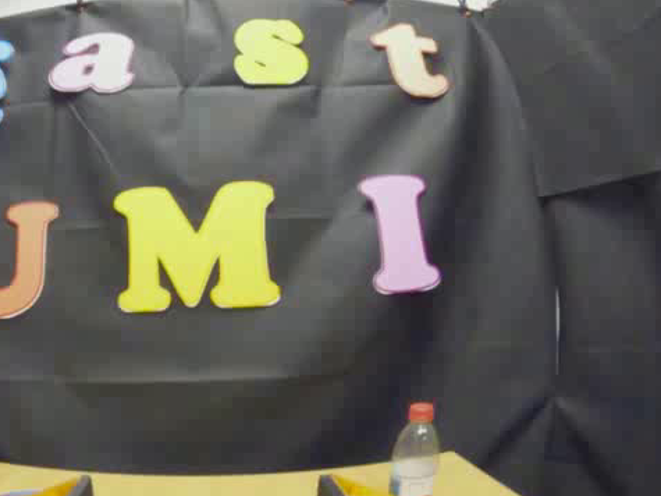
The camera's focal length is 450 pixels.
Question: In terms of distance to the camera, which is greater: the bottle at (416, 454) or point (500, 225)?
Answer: Farther: point (500, 225)

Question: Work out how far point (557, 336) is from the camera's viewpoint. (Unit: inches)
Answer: It's about 41.1 in away.

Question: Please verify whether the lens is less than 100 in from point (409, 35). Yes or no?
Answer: yes

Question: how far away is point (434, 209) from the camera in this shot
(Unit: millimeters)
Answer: Somewhere near 1077 mm.

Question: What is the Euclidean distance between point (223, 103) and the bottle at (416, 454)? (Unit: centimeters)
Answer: Close to 94.2 cm.

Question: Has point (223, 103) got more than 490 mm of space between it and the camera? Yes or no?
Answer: yes

